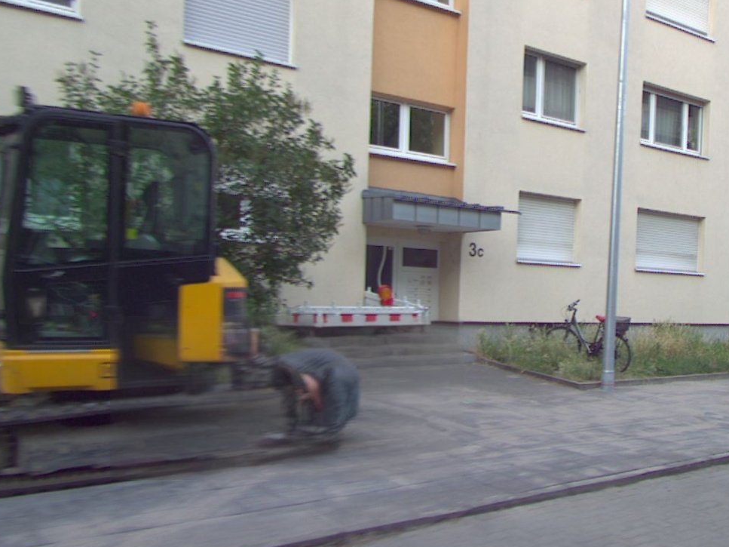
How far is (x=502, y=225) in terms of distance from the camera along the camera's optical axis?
14.4 meters

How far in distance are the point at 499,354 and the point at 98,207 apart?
9025 millimetres

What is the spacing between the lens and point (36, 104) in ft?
18.2

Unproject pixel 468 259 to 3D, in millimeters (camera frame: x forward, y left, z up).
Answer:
(14012, -1977, 268)

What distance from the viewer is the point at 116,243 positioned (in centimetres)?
570

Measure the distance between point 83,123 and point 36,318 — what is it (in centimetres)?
157

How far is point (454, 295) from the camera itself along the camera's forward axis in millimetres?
14112

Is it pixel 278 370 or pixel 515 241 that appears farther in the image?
pixel 515 241

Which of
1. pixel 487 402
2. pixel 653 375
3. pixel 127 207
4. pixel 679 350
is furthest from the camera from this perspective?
pixel 679 350

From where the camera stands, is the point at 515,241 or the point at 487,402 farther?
the point at 515,241

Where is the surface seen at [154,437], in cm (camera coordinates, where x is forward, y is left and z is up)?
(585, 155, -120)

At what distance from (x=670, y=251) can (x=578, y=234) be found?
3127 millimetres

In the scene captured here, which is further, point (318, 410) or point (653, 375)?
point (653, 375)

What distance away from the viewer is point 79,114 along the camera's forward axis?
5.62 meters

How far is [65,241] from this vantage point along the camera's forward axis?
575cm

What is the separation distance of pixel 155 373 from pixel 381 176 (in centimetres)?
831

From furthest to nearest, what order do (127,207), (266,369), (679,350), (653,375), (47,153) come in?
(679,350)
(653,375)
(127,207)
(266,369)
(47,153)

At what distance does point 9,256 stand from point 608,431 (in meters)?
5.75

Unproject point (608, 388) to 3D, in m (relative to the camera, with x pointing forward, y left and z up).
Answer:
(11.16, -3.79, -1.71)

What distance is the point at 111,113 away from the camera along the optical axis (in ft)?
18.8

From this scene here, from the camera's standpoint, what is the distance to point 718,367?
43.7ft

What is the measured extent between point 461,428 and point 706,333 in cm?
1234

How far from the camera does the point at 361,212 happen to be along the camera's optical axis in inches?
511
